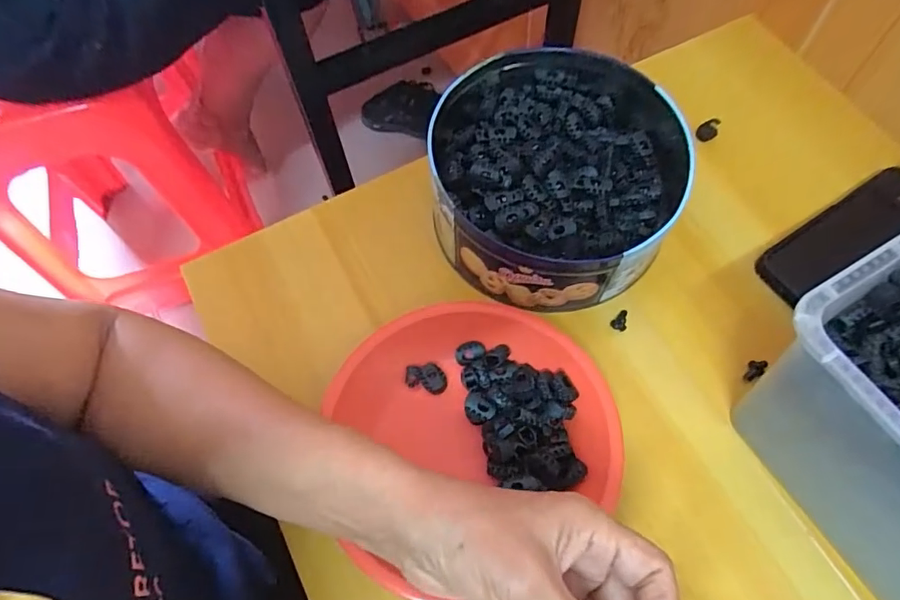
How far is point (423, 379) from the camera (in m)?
0.37
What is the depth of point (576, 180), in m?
0.36
